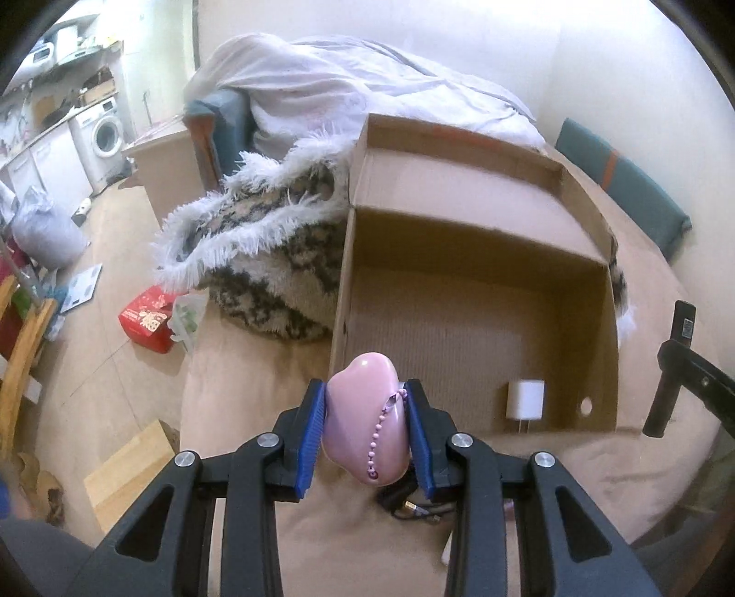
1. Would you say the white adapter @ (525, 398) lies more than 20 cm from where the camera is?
Yes.
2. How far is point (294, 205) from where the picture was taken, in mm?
281
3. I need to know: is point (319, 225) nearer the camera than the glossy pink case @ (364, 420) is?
No.
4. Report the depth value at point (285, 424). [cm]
8.6
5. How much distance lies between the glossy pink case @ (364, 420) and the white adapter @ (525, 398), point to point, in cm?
23.7
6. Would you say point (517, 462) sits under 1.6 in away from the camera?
No.
